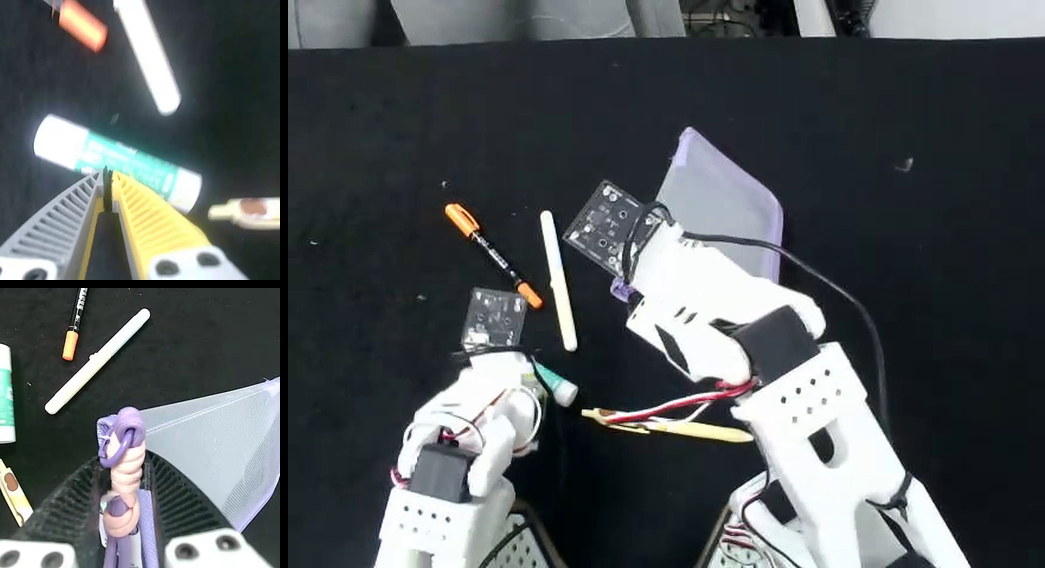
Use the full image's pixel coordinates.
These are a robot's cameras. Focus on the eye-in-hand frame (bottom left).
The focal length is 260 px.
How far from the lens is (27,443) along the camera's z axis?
0.780ft

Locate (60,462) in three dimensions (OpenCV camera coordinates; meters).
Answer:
(-0.072, 0.031, 0.243)

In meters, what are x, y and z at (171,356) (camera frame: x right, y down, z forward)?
(0.034, -0.078, 0.286)

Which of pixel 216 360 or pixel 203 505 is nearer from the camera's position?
pixel 203 505

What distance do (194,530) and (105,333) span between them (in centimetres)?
23.2

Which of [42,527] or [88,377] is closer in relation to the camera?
[42,527]

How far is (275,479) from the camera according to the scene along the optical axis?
0.293 m

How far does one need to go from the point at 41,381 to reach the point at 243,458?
0.207 m

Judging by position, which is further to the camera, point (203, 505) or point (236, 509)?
point (236, 509)

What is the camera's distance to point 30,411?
0.242m

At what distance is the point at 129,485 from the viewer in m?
0.119

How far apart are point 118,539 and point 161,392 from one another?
0.179m

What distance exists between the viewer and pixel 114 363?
269 mm

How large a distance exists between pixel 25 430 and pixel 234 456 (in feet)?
0.642

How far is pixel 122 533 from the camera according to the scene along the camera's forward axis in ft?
0.405

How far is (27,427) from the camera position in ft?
0.787

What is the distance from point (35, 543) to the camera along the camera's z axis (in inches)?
3.05

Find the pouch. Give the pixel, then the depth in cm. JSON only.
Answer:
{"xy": [222, 446], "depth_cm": 24.7}
